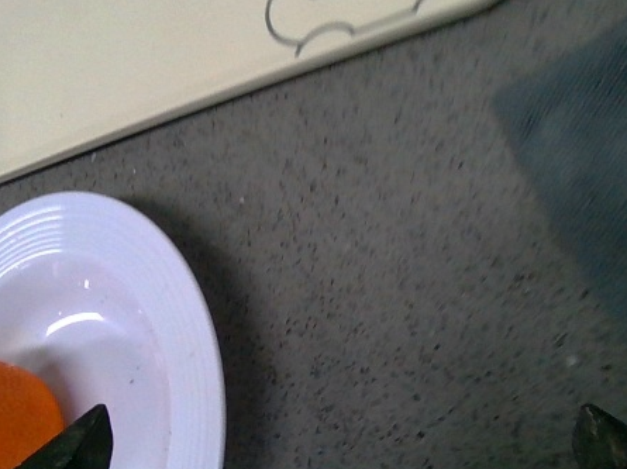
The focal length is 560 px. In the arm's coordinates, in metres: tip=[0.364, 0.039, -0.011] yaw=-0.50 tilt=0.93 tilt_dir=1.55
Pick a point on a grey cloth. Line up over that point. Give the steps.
Grey cloth: pixel (620, 131)
Spot straight below the gripper: (470, 435)
Gap right in the image: about 0.055 m
Gap up in the image: about 0.095 m
Image right, in the arm's axes = (cos(yaw), sin(yaw)) = (cos(-0.50), sin(-0.50)) = (0.878, -0.479)
Image up, in the arm's axes = (-sin(yaw), cos(yaw)) = (0.479, 0.878)
Move = gap right * image right + gap up * image up = 0.055 * (0.878, -0.479) + 0.095 * (0.479, 0.878) = (0.094, 0.057) m
Goal = tip + move = (0.364, 0.039) + (0.094, 0.057) = (0.458, 0.096) m
Length of the move = sqrt(0.094^2 + 0.057^2) = 0.110 m
Lined up already (within 0.02 m)? 0.110 >= 0.02, so no
